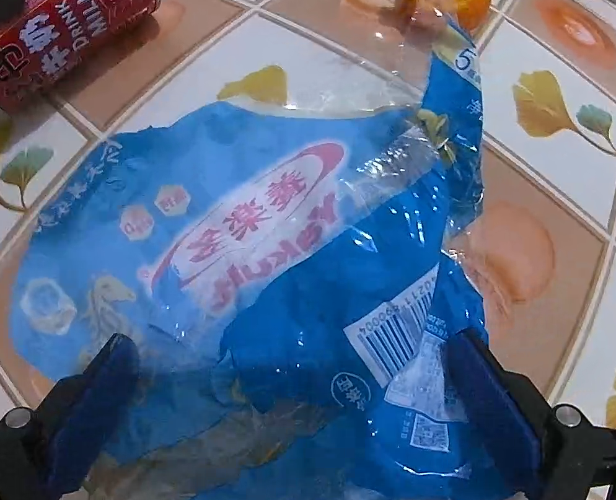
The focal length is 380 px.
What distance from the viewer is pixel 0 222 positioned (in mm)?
125

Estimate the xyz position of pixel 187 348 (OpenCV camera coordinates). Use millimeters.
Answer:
(-36, 30, 110)

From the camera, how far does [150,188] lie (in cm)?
12.6

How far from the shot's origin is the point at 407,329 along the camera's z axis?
0.094 metres

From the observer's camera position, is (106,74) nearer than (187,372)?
No

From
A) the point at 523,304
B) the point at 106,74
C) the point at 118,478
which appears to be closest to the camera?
the point at 118,478

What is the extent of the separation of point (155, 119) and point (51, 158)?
0.051 metres

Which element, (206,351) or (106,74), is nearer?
(206,351)

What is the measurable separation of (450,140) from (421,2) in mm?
80

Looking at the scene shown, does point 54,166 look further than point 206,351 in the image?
Yes

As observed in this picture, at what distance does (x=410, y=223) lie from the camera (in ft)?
0.308

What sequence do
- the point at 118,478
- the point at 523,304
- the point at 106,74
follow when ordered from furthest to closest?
1. the point at 106,74
2. the point at 523,304
3. the point at 118,478

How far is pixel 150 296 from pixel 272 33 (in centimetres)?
12.8

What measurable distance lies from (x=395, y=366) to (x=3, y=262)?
0.152 meters

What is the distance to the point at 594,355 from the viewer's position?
11.4 cm

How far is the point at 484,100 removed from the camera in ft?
0.488

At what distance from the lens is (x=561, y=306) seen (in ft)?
0.396

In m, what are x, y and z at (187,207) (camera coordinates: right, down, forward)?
(-0.041, -0.014, 0.124)

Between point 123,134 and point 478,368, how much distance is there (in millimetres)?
150

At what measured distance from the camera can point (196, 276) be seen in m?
0.116

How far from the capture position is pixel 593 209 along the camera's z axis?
0.133 m

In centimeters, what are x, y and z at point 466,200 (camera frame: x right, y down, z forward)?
(5.4, -1.6, 12.1)

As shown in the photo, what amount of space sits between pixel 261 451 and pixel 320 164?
0.309ft
